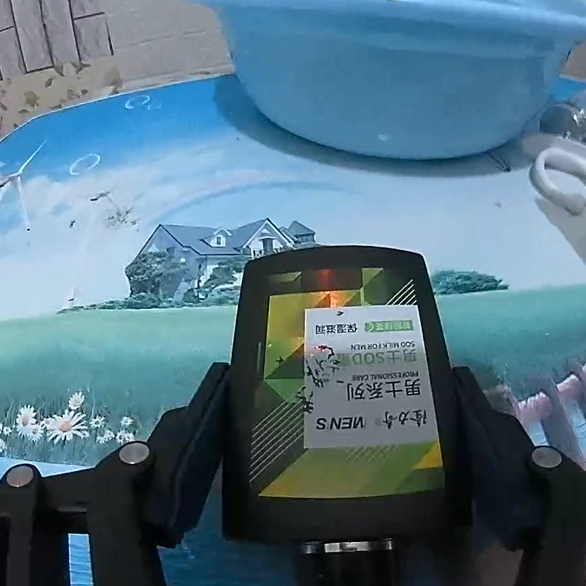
**Question:** width of the green-and-yellow label? Reply in plain English.
**Answer:** About 0.043 metres, judging by the image.

